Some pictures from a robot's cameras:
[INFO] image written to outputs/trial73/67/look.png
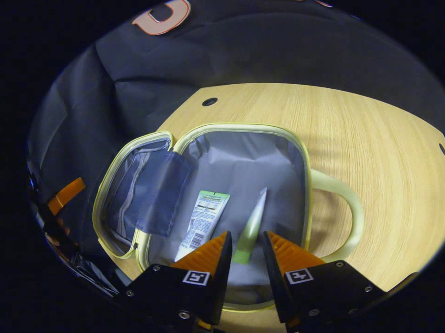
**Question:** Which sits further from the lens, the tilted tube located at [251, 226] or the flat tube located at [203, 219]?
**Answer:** Farther: the flat tube

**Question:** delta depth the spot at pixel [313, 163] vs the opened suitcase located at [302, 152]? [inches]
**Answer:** That's about 2.1 inches.

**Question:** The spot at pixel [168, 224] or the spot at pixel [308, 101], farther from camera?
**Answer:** It would be the spot at pixel [308, 101].

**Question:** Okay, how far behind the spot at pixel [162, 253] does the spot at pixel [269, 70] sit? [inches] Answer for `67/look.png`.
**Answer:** I'd say 6.5 inches.

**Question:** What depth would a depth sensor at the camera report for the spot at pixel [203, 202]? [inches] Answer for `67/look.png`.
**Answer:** I'd estimate 9.5 inches.

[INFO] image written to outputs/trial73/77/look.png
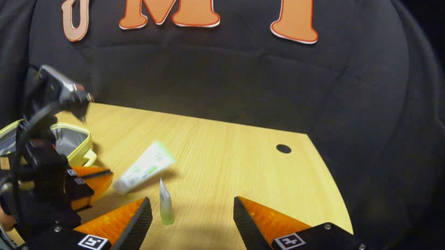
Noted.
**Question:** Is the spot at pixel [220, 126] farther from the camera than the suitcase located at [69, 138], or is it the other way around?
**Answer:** The spot at pixel [220, 126] is further away.

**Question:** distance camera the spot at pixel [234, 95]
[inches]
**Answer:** The depth is 23.6 inches.

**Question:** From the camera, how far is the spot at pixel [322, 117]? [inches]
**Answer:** Looks like 23.5 inches.

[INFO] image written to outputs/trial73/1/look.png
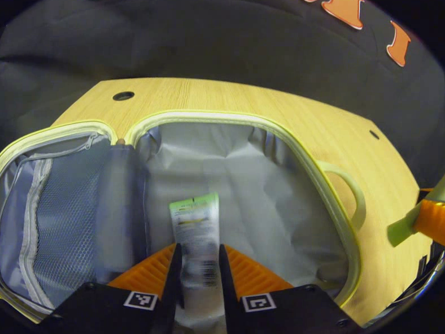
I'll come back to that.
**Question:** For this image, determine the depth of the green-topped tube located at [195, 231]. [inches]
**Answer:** 5.5 inches.

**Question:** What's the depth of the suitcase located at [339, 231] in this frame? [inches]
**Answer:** Maybe 6.2 inches.

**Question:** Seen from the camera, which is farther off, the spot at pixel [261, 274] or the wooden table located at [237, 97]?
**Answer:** It's the wooden table located at [237, 97].

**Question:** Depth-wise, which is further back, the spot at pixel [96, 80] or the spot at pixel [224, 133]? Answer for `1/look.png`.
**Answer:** The spot at pixel [96, 80], it's more distant.

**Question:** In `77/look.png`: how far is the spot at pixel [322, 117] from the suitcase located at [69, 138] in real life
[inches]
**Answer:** I'd say 35.5 inches.

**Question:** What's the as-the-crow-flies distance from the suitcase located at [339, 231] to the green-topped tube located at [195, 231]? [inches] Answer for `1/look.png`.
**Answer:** Straight line: 6.1 inches.

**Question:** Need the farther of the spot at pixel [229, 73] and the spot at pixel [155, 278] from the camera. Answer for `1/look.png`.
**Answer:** The spot at pixel [229, 73] is more distant.

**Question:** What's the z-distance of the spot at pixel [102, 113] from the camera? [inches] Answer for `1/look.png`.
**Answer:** I'd estimate 11.9 inches.

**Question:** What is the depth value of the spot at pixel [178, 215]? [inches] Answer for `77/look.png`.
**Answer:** The depth is 11.4 inches.

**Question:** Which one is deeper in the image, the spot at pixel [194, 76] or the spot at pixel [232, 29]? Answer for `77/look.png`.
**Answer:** The spot at pixel [194, 76] is further.

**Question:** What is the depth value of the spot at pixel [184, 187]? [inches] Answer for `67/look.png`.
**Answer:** Maybe 10.2 inches.

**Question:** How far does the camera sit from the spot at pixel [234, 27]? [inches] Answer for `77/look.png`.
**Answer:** Looks like 18.0 inches.

